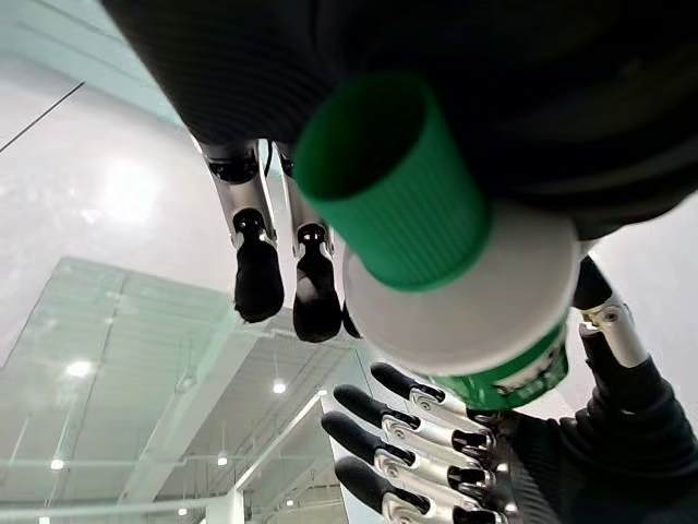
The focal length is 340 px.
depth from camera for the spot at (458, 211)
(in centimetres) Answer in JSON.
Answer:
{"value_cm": 6.3}
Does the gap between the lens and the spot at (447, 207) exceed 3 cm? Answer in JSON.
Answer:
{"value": true}
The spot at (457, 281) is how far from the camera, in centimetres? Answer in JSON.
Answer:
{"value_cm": 7.5}
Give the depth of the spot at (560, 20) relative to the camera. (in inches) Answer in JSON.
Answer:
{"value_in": 1.8}
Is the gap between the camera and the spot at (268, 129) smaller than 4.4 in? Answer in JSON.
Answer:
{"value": true}
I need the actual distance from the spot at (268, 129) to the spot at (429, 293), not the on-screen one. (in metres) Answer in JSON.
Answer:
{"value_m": 0.052}
